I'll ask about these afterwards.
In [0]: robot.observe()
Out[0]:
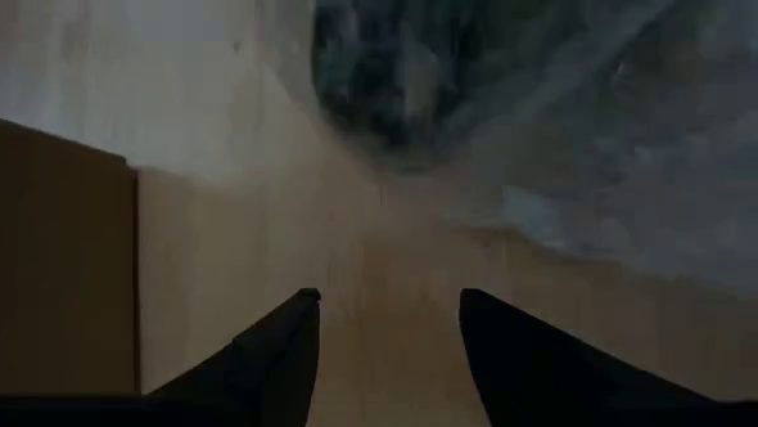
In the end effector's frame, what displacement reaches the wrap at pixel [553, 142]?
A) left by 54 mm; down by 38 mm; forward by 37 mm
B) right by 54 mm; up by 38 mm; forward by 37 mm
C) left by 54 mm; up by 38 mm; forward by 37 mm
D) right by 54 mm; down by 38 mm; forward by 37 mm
B)

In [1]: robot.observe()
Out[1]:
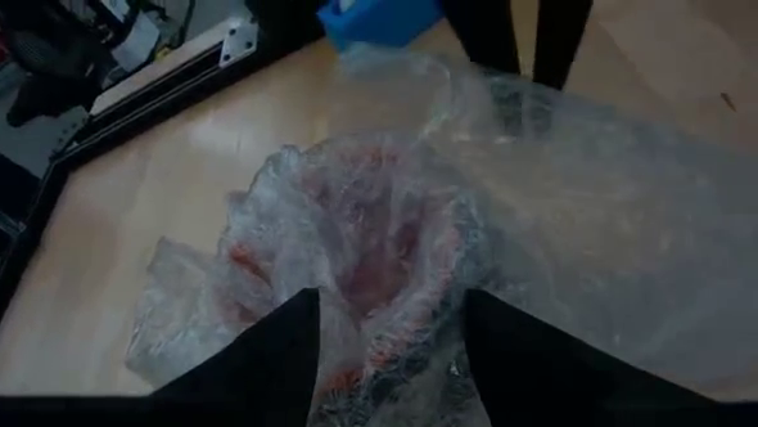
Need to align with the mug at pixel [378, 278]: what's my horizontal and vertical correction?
Left by 2 mm; up by 2 mm

